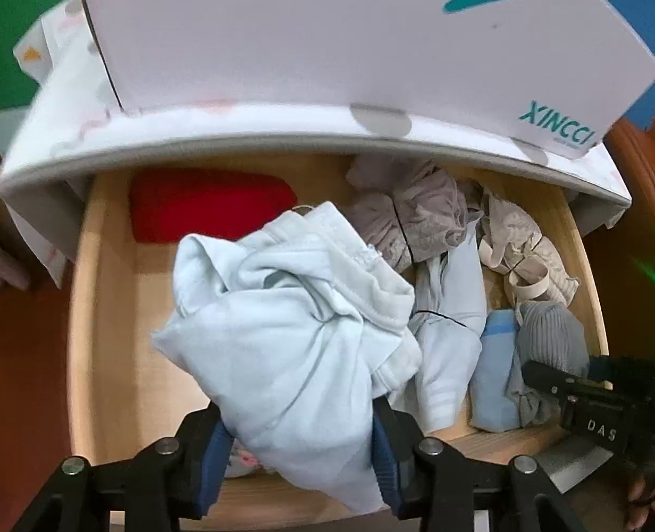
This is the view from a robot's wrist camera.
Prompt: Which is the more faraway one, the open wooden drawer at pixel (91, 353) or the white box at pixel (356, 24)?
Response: The open wooden drawer is more distant.

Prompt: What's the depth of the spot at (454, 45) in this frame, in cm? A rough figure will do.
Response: Looks like 12 centimetres.

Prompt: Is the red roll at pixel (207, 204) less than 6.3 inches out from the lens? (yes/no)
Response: no

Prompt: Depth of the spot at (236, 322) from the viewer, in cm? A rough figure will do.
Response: 9 centimetres, roughly.

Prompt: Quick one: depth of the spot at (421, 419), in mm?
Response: Its depth is about 207 millimetres.

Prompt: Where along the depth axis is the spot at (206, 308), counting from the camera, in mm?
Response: 91 millimetres from the camera.

